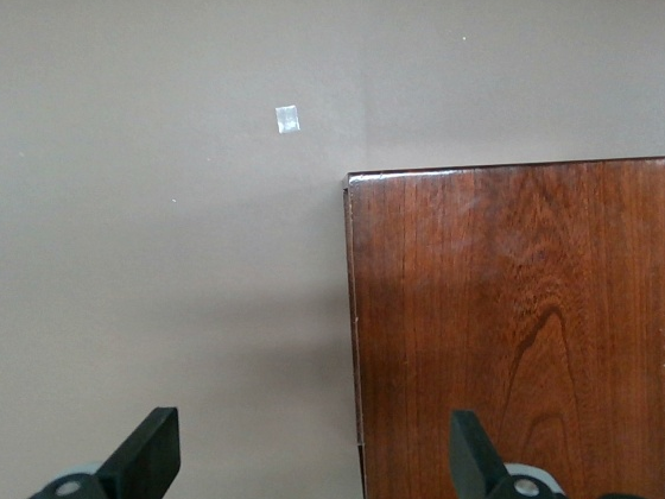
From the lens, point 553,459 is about 38 cm away.
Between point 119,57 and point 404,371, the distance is 47 cm.
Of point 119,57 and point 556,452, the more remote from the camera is point 119,57.
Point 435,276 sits 35 cm from the camera.
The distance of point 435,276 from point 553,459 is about 19 cm.
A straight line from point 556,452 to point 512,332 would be 11 cm long.
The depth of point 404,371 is 36 cm.
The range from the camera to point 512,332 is 36 cm.
